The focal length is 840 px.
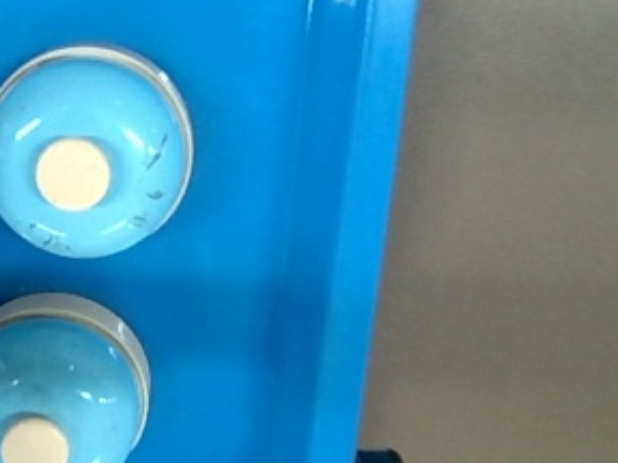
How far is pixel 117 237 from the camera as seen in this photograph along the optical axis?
232mm

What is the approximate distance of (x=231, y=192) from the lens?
0.27 metres

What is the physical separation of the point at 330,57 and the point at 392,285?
82 millimetres

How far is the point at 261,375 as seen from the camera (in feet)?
0.94

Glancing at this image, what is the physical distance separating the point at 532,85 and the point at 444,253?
2.37 inches

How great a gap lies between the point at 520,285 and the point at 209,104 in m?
0.12

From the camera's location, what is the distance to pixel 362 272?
250mm

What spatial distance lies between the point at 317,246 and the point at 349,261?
1.3 centimetres

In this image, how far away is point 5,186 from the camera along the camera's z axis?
0.729ft

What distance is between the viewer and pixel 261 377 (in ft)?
0.94

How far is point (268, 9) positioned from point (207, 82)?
0.03 m

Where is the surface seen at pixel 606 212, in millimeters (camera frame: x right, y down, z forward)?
(95, -7, 290)

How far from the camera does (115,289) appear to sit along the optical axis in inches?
10.68

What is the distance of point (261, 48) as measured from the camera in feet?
0.83

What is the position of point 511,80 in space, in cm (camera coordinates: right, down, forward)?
(6.2, -4.8, 27.2)

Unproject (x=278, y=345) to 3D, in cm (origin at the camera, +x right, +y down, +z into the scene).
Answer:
(-1.1, 3.7, 28.1)

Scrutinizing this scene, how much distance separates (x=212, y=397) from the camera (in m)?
0.29

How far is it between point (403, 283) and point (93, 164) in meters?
0.12
